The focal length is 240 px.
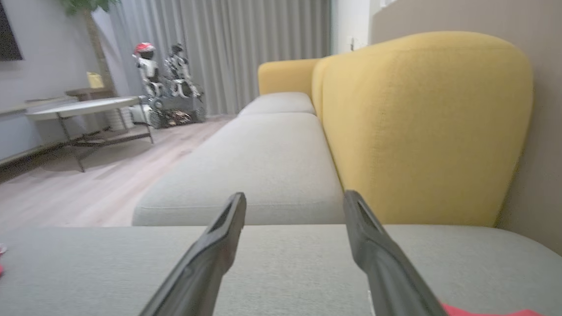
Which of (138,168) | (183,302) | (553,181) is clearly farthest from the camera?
(138,168)

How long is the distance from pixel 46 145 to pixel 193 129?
1.346m

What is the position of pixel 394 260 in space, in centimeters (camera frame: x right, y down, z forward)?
(3.4, 3.0, 6.8)

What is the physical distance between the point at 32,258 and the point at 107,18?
13.312 ft

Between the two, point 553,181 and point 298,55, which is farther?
point 298,55

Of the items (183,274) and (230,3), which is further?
(230,3)

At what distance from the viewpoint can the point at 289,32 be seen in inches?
136.16

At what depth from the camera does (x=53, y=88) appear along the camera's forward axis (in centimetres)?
256.9

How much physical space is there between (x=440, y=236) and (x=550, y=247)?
0.223 meters

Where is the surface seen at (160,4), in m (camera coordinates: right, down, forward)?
(-1.591, -2.030, 3.409)

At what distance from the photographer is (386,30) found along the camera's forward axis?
1310 millimetres

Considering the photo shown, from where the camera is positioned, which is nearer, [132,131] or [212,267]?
[212,267]

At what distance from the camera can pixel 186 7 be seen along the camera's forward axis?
340.6cm

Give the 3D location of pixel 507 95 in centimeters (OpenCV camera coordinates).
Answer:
(38.6, -10.8, 39.6)

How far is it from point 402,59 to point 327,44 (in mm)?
3386

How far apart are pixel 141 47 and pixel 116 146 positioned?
62.72 inches

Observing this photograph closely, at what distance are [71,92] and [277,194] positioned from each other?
3011 mm

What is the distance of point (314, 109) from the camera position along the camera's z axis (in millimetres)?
1894

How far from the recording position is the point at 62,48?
2697 mm

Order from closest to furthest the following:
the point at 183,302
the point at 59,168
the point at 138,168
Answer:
1. the point at 183,302
2. the point at 138,168
3. the point at 59,168

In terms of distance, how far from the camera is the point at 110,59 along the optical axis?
335.4cm

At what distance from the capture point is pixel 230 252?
0.083m

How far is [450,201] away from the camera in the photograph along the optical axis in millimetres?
467
